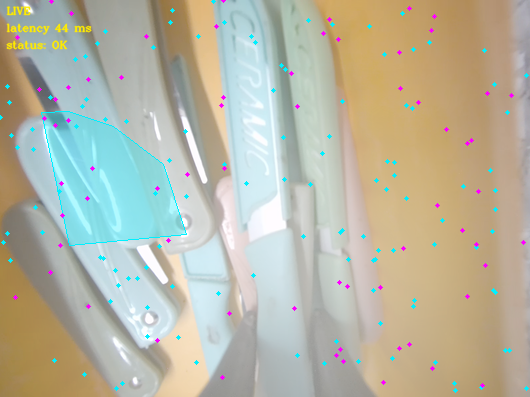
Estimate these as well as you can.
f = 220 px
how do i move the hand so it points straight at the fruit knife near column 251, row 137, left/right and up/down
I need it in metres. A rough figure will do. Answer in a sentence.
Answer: To line the gripper up with the fruit knife near column 251, row 137, it should move 0.01 meters left and 0.07 meters up.
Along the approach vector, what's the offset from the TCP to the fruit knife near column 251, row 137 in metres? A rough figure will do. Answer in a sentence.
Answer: The remaining forward travel before the fingers are even with the fruit knife near column 251, row 137 is 0.01 meters.
